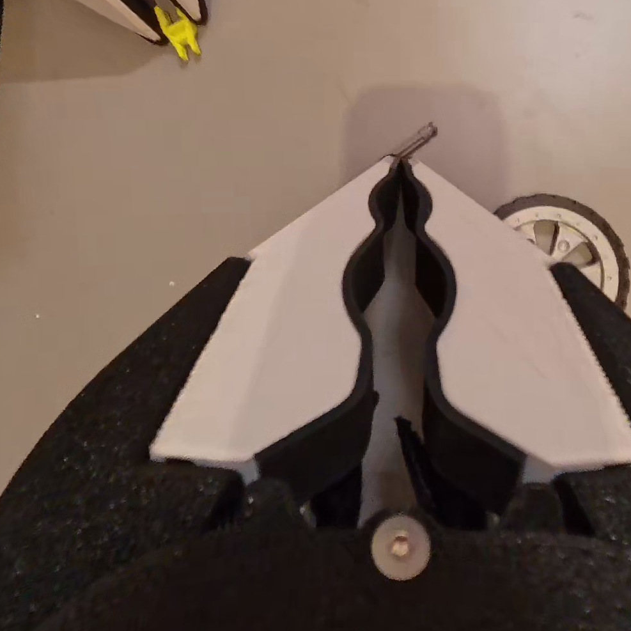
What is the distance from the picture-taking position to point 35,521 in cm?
6.8

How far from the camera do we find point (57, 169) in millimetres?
183

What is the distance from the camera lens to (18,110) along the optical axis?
186 mm

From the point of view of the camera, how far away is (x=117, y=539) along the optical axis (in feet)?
0.22

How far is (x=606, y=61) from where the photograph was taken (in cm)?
13.0

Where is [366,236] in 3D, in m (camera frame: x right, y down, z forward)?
(0.011, -0.017, 0.100)

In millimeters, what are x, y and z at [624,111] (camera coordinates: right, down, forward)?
(91, -60, 130)

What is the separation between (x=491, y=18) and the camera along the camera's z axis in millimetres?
139

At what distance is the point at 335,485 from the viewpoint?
16.1 centimetres

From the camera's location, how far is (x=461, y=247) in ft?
0.31

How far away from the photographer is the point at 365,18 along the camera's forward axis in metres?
0.15
